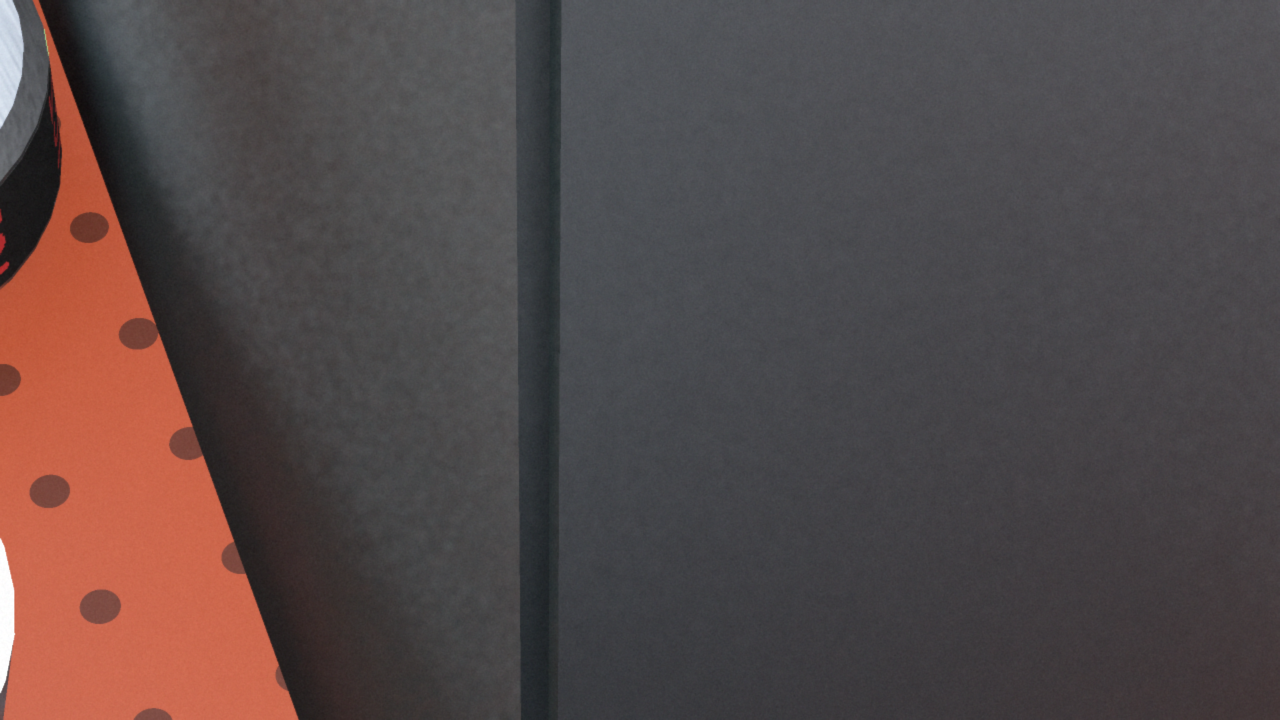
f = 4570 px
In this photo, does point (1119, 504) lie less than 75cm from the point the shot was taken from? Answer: yes
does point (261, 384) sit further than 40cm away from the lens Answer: yes
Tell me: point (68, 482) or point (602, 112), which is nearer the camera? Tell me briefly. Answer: I'd say point (602, 112).
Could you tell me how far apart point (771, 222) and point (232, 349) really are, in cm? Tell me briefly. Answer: About 25.0cm apart.
